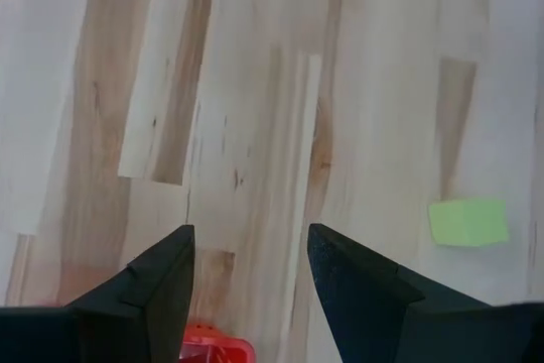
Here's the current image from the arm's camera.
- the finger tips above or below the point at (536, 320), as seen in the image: above
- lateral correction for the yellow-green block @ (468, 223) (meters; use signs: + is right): 0.147
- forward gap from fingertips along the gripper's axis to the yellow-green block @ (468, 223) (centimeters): 9.2
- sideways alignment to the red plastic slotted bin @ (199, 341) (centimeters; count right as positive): -2.4
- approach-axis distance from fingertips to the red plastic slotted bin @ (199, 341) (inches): 1.3
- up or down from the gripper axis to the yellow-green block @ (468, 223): down
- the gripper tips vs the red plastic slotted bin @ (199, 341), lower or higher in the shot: higher
